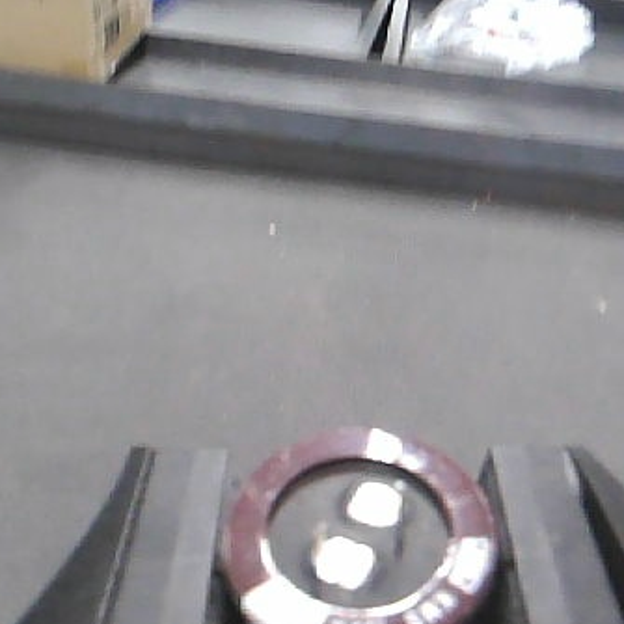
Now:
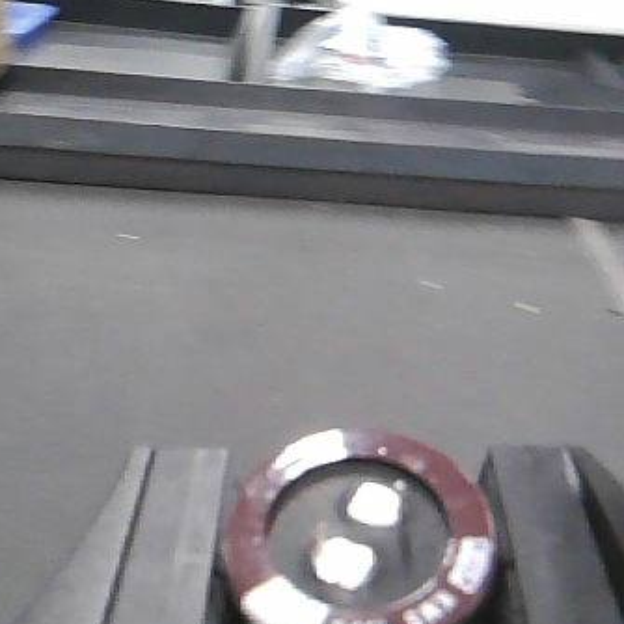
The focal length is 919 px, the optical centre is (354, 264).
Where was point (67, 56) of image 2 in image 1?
[202, 24]
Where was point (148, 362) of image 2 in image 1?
[296, 375]
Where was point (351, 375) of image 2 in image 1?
[516, 407]
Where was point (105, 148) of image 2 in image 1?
[250, 130]
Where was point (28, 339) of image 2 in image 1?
[172, 341]
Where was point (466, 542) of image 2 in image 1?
moved
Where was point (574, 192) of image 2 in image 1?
out of view
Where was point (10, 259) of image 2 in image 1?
[151, 248]
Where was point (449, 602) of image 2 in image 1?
moved
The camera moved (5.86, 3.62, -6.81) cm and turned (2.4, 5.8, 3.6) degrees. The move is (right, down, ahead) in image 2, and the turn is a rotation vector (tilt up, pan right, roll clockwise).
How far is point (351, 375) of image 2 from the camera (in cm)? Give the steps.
Match in image 1: (516, 407)
Lens distortion: small
Corrected for the turn = (516, 407) rotated by (-2.4, -5.8, -3.6) degrees = (432, 437)
Disparity in x = 432 − 351 = 81 px
Pixels from centre = 432 − 354 = 78 px
Depth = (focal length × move right − pixels from centre × move ahead) / disparity = (919 × 5.86 − 78 × (-6.81)) / 81 = (5385.34 − (-531.18)) / 81 = 5916.52 / 81 = 73.0 cm
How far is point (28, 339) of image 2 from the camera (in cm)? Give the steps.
Match in image 1: (172, 341)
Lens distortion: small
Corrected for the turn = (172, 341) rotated by (-2.4, -5.8, -3.6) degrees = (79, 397)
Disparity in y = 397 − 339 = 58 px
Pixels from centre = 397 − 264 = 133 px
Depth = (focal length × move down − pixels from centre × move ahead) / disparity = (919 × 3.62 − 133 × (-6.81)) / 58 = (3326.78 − (-905.73)) / 58 = 4232.51 / 58 = 73.0 cm
